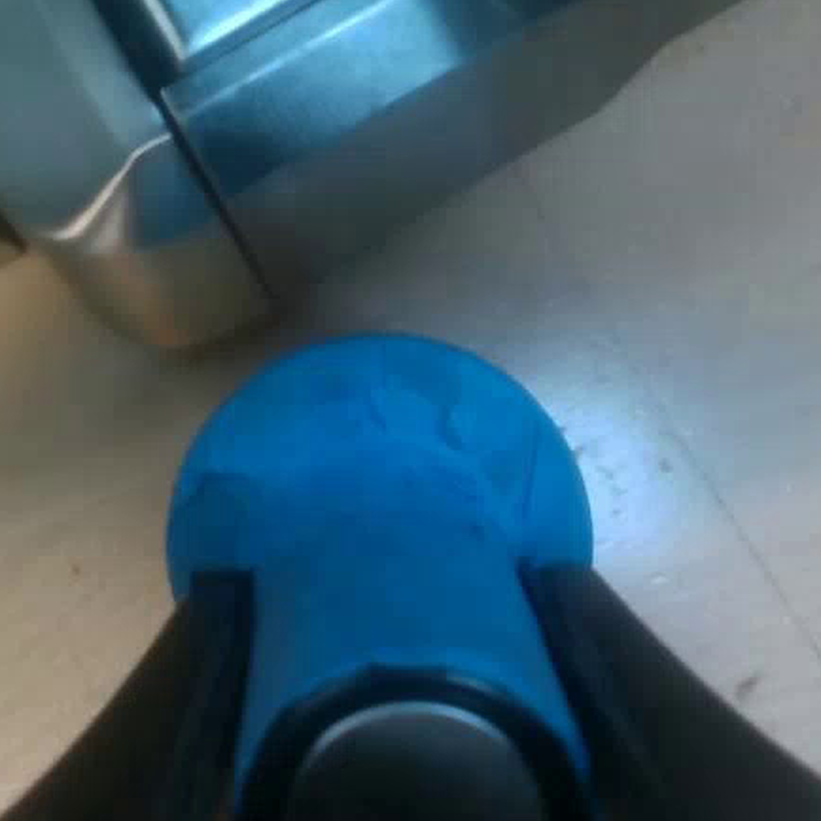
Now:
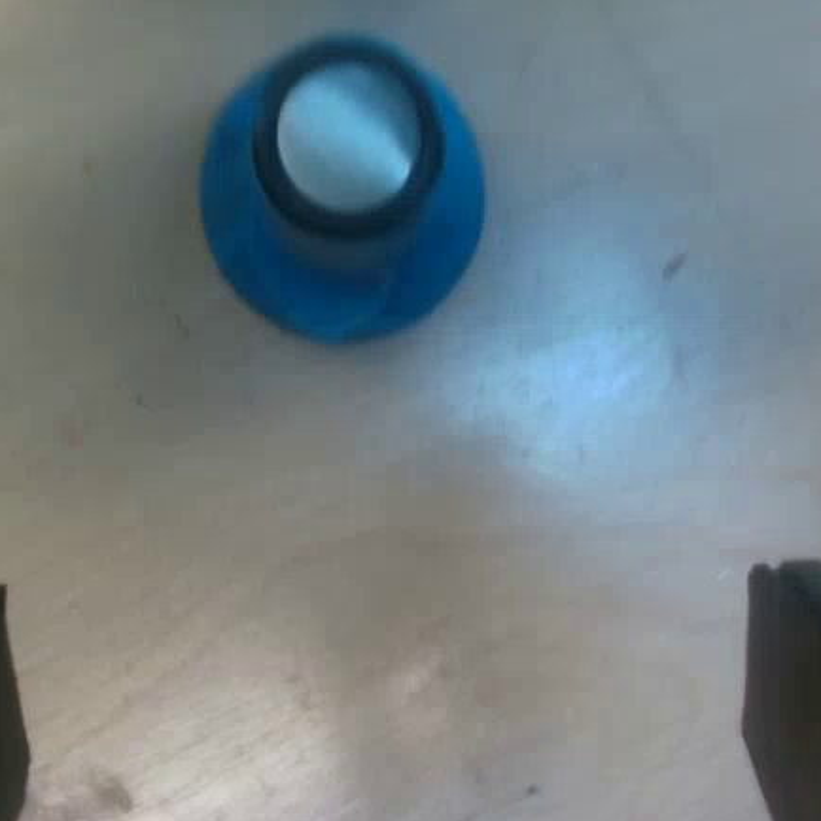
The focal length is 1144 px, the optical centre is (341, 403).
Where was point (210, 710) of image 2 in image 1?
out of view
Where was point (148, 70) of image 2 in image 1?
[139, 458]
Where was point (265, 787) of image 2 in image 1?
out of view
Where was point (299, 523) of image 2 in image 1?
out of view
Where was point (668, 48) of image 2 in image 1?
[736, 435]
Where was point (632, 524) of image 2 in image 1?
out of view
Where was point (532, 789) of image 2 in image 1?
out of view
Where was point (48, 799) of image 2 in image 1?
out of view
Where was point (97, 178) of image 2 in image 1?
[76, 580]
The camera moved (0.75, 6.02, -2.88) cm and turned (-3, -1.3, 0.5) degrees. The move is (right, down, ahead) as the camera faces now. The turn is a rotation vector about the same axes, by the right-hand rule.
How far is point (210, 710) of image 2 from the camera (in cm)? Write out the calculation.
Same point in image 1: out of view, so can't triangulate
Depth ≈ 22.0 cm
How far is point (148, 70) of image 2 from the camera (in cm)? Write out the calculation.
Same point in image 1: (139, 458)
Lens distortion: small
Without the rotation = (139, 458) rotated by (3, 1.3, -0.5) degrees = (166, 400)
Disparity in y = 400 − 70 = 330 px
Pixels from centre = 400 − 403 = -3 px
Depth = (focal length × move down − pixels from centre × move ahead) ÷ disparity = (1144 × 6.02 − (-3) × (-2.88)) ÷ 330 = (6886.88 − 8.64) ÷ 330 = 6878.24 ÷ 330 = 20.8 cm
